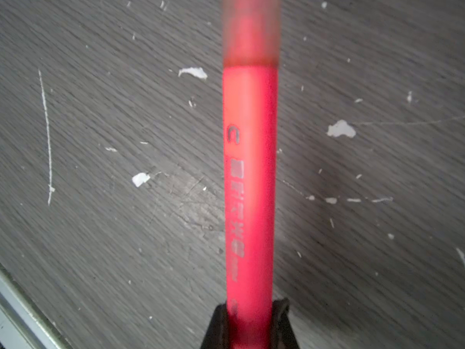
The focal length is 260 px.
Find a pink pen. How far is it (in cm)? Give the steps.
Location: (250, 182)
Edges: (223, 159), (276, 159)
Span in the image = 276 - 223 = 53 px
Real span ≈ 1.5 cm
Distance = focal length * real span / span in the image = 260 * 1.5 / 53 = 7.4 cm
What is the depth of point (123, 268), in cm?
15.0
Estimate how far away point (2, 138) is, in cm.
17.7
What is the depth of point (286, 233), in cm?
11.9
